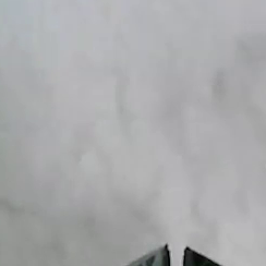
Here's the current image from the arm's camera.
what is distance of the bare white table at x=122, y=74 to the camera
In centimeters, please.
About 17.6 centimeters.
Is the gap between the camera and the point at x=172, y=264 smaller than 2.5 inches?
no
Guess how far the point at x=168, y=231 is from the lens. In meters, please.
Somewhere near 0.161 meters.
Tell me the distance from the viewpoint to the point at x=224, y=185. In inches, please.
Roughly 6.2 inches from the viewpoint.
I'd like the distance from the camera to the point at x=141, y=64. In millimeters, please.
About 174 millimeters.
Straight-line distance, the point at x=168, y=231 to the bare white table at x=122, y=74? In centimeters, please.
I'd say 5.7 centimeters.
